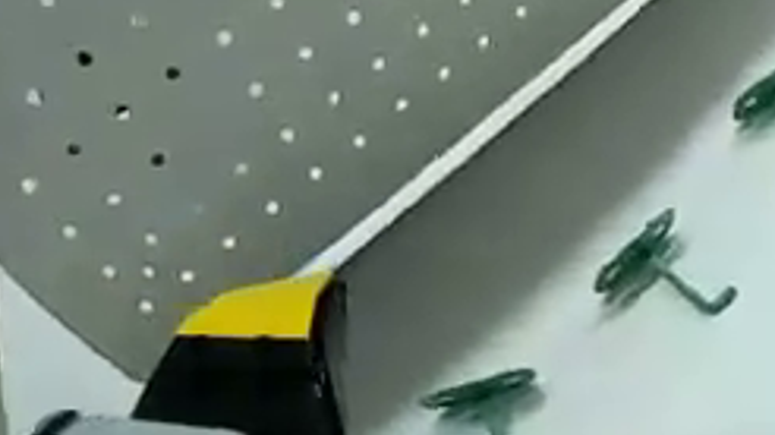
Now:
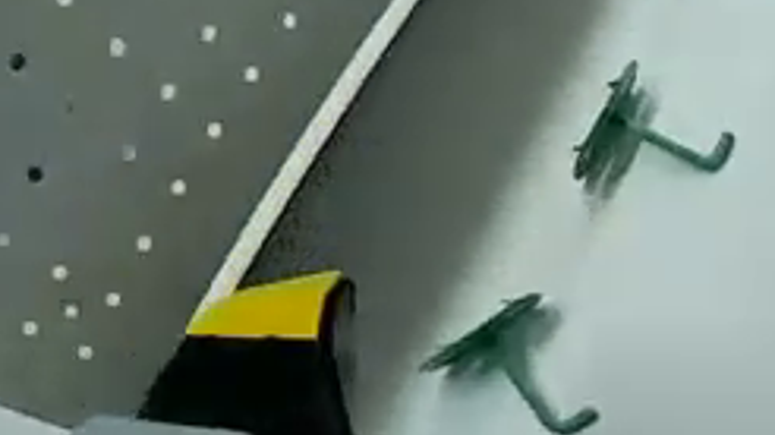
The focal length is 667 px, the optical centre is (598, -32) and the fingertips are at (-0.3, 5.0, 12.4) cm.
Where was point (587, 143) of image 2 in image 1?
[614, 264]
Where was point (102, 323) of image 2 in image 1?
[170, 290]
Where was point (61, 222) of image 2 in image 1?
[166, 202]
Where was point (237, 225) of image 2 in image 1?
[310, 254]
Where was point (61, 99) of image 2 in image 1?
[197, 111]
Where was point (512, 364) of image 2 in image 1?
[495, 423]
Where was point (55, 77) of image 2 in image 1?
[196, 92]
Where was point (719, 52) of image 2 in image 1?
[753, 219]
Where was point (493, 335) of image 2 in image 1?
[486, 394]
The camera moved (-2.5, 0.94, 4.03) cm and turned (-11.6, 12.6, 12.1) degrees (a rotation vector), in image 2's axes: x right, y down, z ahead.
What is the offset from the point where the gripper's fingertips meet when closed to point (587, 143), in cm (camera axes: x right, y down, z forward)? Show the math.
In image 1: (614, 264)
Lens distortion: too large to triangulate
Depth ≈ 20.8 cm
Right of the camera ≈ -0.4 cm
Down from the camera ≈ 5.6 cm
From the fingertips = (right, down, depth) − fingertips = (-0.4, 5.6, 20.8) − (-0.3, 5.0, 12.4) = (-0.1, 0.6, 8.4) cm
Would the fingertips close on that exact spot? no
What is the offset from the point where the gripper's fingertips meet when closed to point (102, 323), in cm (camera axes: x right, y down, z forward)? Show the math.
In image 1: (170, 290)
Lens distortion: too large to triangulate
Depth ≈ 16.0 cm
Right of the camera ≈ -17.4 cm
Down from the camera ≈ 12.4 cm
From the fingertips = (right, down, depth) − fingertips = (-17.4, 12.4, 16.0) − (-0.3, 5.0, 12.4) = (-17.1, 7.4, 3.6) cm
Would the fingertips close on that exact spot? no
